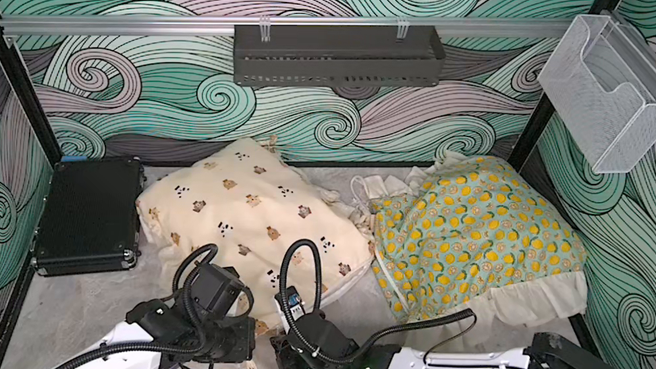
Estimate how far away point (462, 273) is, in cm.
95.4
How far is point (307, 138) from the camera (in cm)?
122.7
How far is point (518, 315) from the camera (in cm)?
93.9
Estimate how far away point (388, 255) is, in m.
1.05
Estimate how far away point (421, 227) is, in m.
1.06
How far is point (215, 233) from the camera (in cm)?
95.6
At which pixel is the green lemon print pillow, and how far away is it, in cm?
(455, 236), 102.2 cm
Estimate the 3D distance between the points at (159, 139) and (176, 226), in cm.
32.8
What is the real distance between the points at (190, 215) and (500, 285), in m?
0.64
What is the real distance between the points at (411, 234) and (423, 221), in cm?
3.8
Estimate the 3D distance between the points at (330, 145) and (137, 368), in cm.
86.0
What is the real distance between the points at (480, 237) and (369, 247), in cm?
22.6
